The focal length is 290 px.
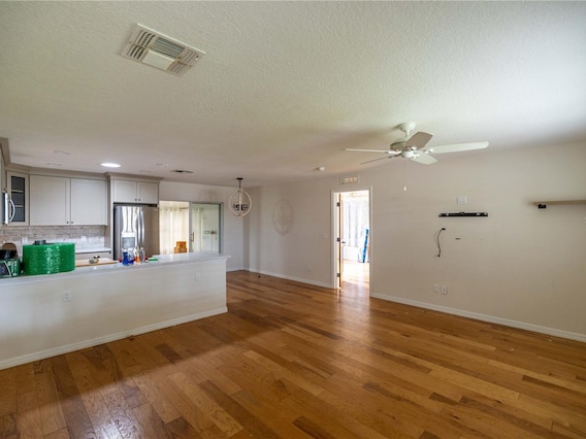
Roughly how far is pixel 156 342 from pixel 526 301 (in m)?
4.82

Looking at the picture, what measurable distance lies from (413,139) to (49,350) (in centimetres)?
427

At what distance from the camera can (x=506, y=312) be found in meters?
4.03

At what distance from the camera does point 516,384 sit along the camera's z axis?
8.48 ft

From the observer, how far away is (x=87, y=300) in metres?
3.31

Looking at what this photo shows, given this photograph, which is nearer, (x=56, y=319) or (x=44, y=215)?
(x=56, y=319)

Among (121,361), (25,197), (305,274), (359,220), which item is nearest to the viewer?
(121,361)

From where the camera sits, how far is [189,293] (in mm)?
4172

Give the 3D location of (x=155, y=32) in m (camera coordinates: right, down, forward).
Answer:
(-0.69, -0.93, 1.42)

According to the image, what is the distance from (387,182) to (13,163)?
246 inches

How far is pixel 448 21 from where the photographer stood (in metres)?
1.38

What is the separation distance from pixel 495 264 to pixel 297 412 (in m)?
3.54

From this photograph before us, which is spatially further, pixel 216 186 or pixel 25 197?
pixel 216 186

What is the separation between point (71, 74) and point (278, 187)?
5620 millimetres

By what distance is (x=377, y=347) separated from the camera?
3.29 metres

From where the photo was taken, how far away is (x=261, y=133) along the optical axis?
307cm

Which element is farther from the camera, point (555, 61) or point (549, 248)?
point (549, 248)

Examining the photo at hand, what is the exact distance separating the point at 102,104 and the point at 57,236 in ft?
14.7

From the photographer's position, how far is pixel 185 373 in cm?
272

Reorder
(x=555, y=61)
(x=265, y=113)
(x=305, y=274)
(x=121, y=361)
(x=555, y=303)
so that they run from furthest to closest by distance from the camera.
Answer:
(x=305, y=274)
(x=555, y=303)
(x=121, y=361)
(x=265, y=113)
(x=555, y=61)

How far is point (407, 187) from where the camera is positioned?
16.4 feet

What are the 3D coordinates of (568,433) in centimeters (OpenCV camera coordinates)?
(192, 149, 201)

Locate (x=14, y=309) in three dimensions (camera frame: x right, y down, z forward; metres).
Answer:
(-2.83, 0.92, 2.89)
